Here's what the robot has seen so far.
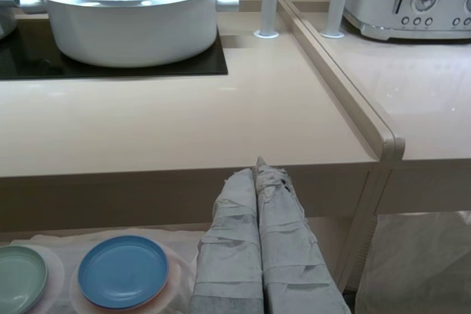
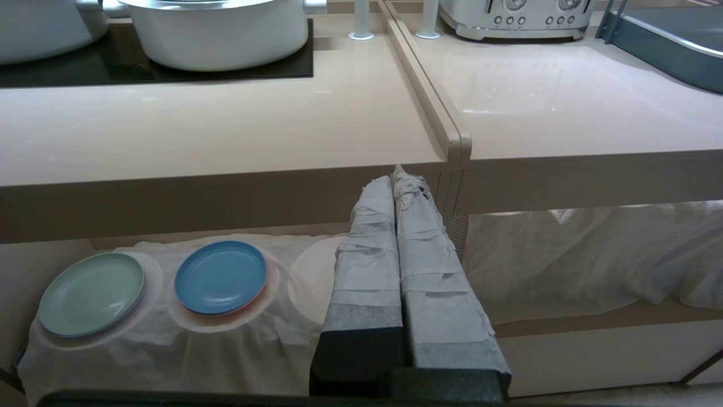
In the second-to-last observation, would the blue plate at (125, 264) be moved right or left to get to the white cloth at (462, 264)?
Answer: Right.
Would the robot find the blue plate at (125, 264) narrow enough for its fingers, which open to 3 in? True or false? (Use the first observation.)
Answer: False.
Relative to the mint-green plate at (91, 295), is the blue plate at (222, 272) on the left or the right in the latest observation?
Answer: Right.
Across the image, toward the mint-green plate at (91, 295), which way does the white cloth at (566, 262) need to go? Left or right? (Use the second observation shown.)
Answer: Left.
